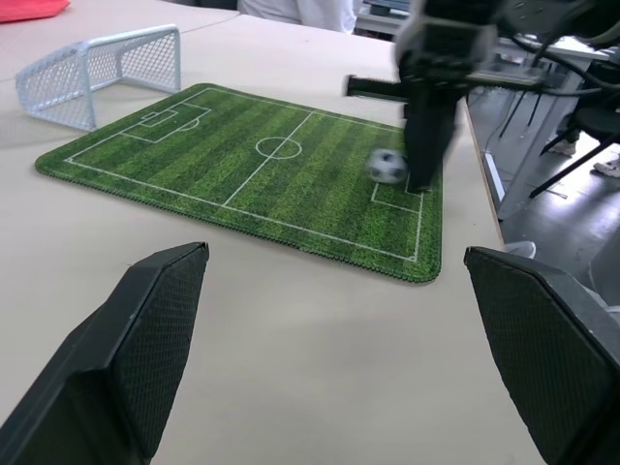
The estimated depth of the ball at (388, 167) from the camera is 26 centimetres.
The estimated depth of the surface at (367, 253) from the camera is 20 centimetres.
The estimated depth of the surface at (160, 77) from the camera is 36 centimetres.
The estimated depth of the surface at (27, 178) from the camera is 21 centimetres.
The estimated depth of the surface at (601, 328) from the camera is 6 centimetres.
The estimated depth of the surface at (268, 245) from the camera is 19 centimetres.
